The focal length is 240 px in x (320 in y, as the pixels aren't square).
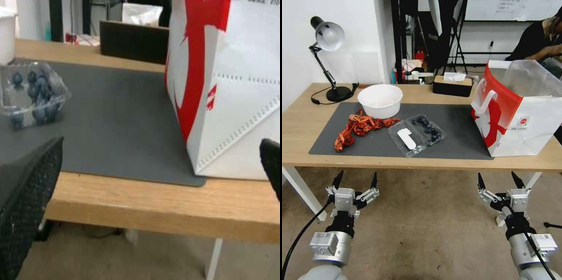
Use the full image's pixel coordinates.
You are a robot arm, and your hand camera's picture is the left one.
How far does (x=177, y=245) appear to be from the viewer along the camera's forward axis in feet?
4.103

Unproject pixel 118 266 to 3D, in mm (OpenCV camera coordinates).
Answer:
(-102, 449, 1125)

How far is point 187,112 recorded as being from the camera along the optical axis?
12.29 inches

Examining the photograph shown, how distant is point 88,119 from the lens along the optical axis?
39.0 centimetres

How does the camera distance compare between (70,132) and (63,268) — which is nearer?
(70,132)

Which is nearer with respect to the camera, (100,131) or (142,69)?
(100,131)

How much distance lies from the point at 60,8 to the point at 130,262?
91.1 cm

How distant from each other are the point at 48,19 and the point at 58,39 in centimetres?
15.0

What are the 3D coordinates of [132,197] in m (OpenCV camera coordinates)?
(-0.008, 0.047, 0.256)

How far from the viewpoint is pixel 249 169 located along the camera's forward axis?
285mm

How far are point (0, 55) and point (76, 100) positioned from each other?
0.253m

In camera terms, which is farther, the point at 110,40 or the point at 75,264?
the point at 75,264

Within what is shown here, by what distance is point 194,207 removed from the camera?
25.0 centimetres

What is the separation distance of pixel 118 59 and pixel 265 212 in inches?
21.95

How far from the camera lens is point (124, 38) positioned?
711mm

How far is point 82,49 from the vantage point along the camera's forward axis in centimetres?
77.1

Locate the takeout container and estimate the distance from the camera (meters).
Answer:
[33, 95], 0.407 meters

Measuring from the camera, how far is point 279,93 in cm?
25.2

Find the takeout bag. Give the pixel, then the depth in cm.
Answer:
(266, 59), 23.9 cm
